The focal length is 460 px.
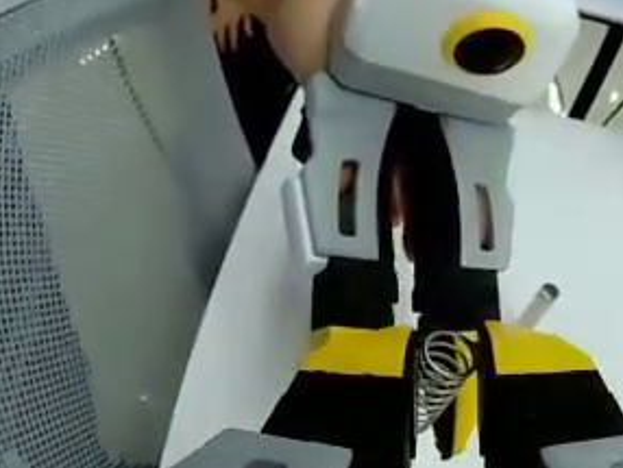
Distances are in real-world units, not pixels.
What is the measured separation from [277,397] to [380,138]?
0.525 feet

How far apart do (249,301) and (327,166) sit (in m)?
0.16

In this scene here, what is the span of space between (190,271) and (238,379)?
0.272 ft

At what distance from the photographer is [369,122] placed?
0.505 feet

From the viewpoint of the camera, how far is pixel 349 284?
144 mm

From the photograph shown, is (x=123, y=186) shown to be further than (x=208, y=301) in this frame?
No

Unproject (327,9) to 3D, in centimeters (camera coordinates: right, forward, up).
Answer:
(0.4, 17.7, 9.2)

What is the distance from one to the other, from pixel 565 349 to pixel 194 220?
257 millimetres

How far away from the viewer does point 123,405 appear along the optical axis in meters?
0.23

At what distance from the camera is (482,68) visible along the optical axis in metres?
0.13

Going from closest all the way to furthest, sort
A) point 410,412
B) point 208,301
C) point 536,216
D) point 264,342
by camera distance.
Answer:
1. point 410,412
2. point 264,342
3. point 208,301
4. point 536,216

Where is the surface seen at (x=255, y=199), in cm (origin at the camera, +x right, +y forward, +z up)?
(-4.2, 35.1, 2.5)

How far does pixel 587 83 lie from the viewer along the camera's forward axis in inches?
27.63

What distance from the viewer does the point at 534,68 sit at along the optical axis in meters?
0.12

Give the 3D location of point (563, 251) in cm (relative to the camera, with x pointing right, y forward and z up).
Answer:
(20.3, 34.1, -2.1)

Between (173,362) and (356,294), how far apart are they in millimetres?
177

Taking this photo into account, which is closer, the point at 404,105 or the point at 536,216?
the point at 404,105

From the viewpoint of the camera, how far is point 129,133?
246 mm

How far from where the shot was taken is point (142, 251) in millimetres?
260

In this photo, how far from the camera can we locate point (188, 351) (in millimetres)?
288

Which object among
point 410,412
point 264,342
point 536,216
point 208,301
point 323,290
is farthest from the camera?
point 536,216

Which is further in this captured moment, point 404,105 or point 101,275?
point 101,275

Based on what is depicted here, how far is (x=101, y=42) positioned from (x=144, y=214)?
0.324ft
